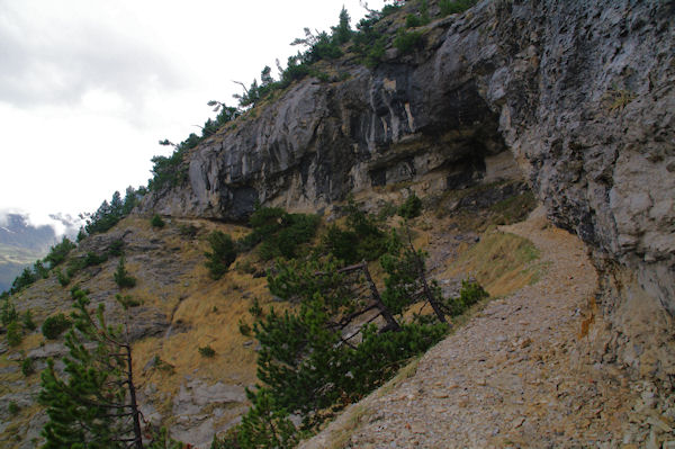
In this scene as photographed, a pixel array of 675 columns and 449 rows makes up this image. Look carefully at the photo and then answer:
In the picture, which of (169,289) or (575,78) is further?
(169,289)

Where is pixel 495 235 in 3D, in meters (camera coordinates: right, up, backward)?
(7.22, -0.51, -14.45)

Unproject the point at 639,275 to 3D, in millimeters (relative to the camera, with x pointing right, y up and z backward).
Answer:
(2798, -469, -2932)

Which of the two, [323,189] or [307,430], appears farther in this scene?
[323,189]

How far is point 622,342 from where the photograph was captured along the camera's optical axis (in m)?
3.29

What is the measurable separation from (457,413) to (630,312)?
2.26 m

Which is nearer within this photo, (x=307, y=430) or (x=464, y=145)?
(x=307, y=430)

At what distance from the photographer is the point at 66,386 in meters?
6.27

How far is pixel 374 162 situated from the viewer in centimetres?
2484

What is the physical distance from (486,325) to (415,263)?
2448 mm

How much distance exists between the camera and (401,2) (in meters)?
35.7

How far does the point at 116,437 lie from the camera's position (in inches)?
267

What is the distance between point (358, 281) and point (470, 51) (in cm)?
1712

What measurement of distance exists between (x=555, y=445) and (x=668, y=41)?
3690 mm

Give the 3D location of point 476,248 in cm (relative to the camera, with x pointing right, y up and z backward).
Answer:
(660, -112, -1503)

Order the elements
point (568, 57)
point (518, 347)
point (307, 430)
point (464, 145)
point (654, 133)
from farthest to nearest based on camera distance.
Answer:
point (464, 145), point (307, 430), point (518, 347), point (568, 57), point (654, 133)

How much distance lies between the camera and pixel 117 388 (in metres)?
8.15

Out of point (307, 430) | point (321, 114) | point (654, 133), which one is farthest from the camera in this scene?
point (321, 114)

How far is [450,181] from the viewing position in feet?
74.2

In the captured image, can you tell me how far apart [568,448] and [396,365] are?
4152 mm

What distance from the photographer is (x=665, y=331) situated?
9.00ft

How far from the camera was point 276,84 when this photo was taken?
3431cm

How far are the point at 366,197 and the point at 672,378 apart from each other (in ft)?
75.2
